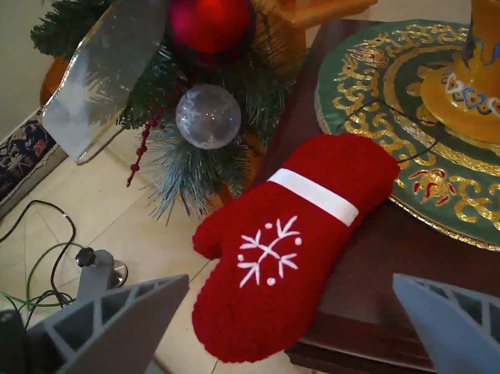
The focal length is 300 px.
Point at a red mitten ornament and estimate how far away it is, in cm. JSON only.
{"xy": [278, 238], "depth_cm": 13.9}
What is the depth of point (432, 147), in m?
0.185
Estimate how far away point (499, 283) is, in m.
0.135
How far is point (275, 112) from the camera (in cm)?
33.0
